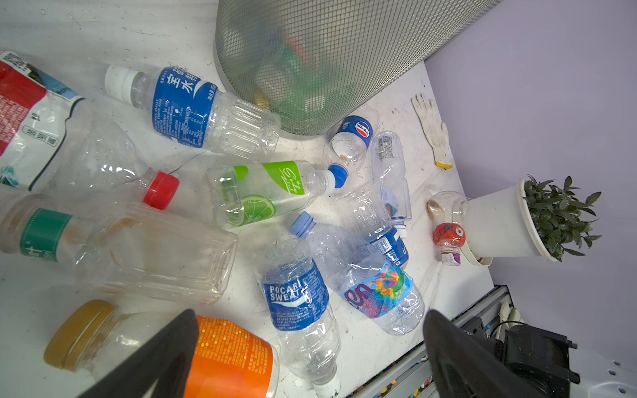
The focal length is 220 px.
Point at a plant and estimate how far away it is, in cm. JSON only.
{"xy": [556, 209], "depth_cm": 43.7}
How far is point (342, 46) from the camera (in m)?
0.20
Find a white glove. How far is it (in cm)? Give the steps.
Position in the image: (434, 129)
Opposite edges: (421, 94), (450, 168)
Apparent size = √((450 - 421)² + (168 - 94)²) = 79 px
Real size ≈ 21.5 cm
Depth = focal length × real size / apparent size = 220 × 21.5 / 79 = 59.9 cm
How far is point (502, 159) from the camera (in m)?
0.62
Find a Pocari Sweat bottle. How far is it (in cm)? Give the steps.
Position in the image: (197, 115)
Opposite edges: (176, 139), (204, 81)
Apparent size = √((204 - 176)² + (139 - 81)²) = 64 px
Real size ≈ 6.1 cm
Depth = focal length × real size / apparent size = 220 × 6.1 / 64 = 21.0 cm
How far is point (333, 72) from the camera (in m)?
0.22
